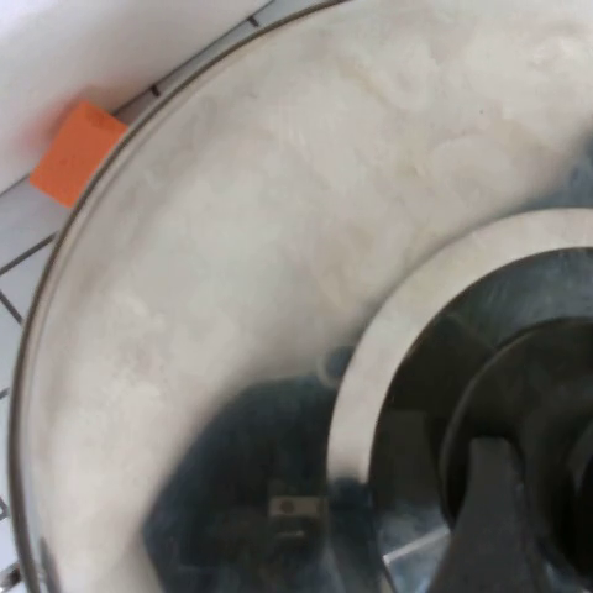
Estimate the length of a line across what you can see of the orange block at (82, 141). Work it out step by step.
Real span ≈ 3.3 cm
Edges: (48, 195), (103, 111)
Apparent span = √((103 - 48)² + (195 - 111)²) = 100 px
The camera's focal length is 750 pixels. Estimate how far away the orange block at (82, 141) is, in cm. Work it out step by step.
Distance = focal length × real span / apparent span = 750 × 3.3 / 100 = 24.8 cm
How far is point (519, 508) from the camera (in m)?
0.090
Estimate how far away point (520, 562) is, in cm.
7.8
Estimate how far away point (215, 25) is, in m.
0.261
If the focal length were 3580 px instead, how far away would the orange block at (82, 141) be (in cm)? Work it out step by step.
Distance = focal length × real span / apparent span = 3580 × 3.3 / 100 = 118.1 cm
